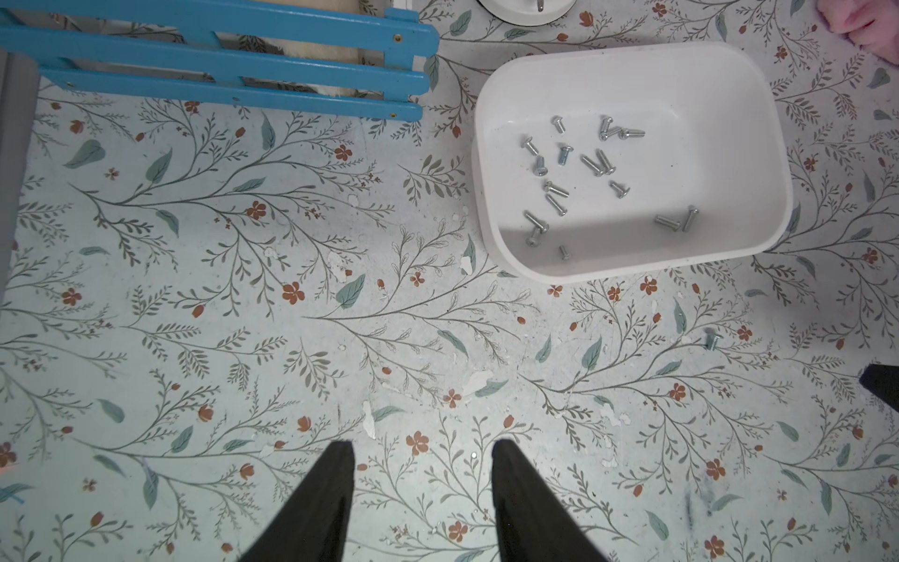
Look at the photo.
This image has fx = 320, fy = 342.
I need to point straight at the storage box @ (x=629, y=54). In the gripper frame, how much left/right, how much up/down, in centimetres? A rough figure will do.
15 to the right / 12 up

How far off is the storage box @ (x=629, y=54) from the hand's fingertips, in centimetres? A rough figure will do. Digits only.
30

